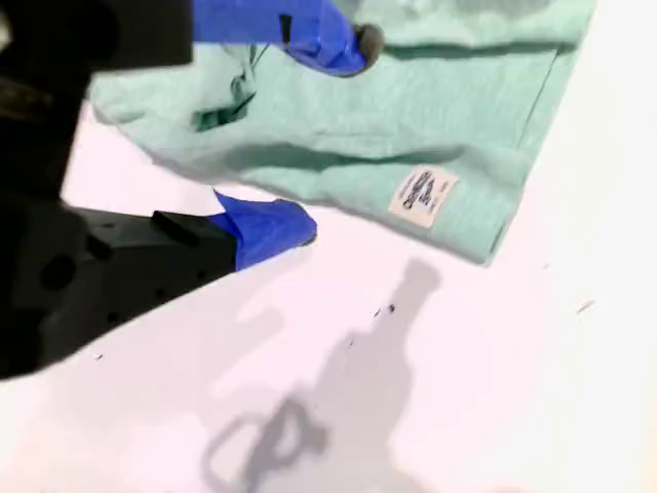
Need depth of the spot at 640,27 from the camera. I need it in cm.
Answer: About 15.1 cm
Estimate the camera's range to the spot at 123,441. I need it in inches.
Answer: About 9.2 in
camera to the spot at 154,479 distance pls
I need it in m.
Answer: About 0.219 m
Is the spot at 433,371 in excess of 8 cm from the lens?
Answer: Yes
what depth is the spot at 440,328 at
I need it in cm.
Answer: About 16.4 cm
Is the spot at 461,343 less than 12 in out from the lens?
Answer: Yes
